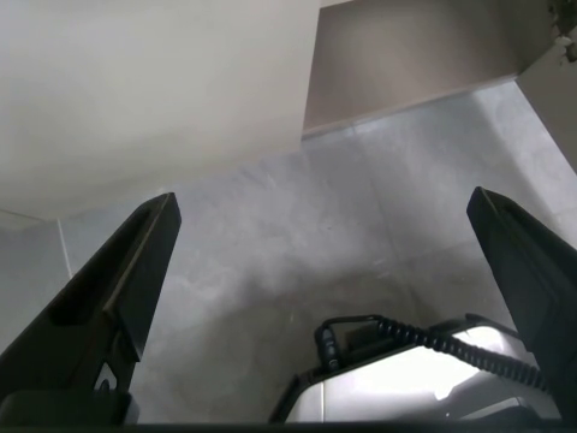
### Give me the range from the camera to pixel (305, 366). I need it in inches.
26.1 in.

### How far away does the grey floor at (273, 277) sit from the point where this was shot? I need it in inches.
27.0 in.

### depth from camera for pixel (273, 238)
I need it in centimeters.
69.8 cm.

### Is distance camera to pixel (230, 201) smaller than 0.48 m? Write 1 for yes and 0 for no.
0

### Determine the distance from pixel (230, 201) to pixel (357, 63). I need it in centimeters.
31.5 cm.

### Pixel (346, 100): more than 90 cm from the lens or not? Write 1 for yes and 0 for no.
0

